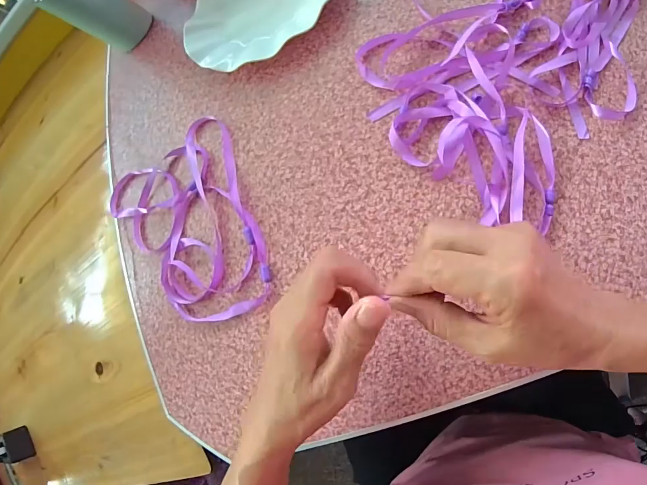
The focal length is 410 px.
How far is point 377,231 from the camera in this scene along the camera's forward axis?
0.34 metres

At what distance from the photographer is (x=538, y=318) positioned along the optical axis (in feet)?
0.60

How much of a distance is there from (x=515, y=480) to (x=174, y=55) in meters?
0.58

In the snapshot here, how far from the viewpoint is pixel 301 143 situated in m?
0.38

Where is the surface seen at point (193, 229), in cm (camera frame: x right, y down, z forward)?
(-13.7, -1.7, 41.4)

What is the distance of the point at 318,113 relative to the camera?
1.229 feet

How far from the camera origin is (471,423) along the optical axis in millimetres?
391

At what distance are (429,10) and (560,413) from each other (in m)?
0.45

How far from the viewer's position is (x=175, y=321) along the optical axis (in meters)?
0.41

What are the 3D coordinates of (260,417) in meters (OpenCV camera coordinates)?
(-0.045, 0.110, 0.247)

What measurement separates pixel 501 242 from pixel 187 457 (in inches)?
18.64

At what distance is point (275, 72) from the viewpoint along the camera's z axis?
15.74 inches

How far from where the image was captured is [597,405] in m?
0.35

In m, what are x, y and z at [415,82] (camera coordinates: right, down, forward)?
(0.074, -0.145, 0.340)

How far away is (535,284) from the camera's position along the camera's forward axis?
0.18 metres
